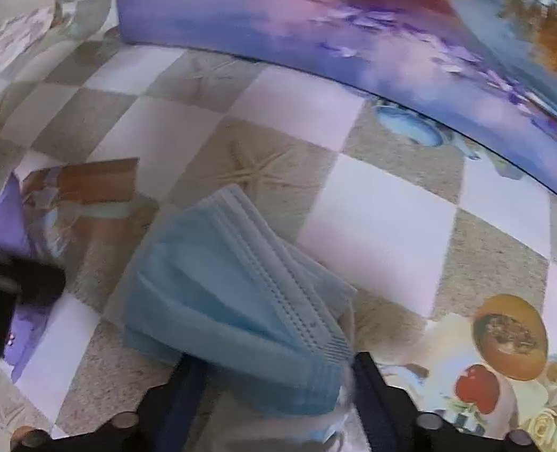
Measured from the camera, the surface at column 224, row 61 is 19.8 cm away.
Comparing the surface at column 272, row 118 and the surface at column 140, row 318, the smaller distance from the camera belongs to the surface at column 140, row 318.
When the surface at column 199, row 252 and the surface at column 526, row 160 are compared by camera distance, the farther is the surface at column 526, row 160.
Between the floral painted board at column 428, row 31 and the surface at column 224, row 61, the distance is 12.8 cm.
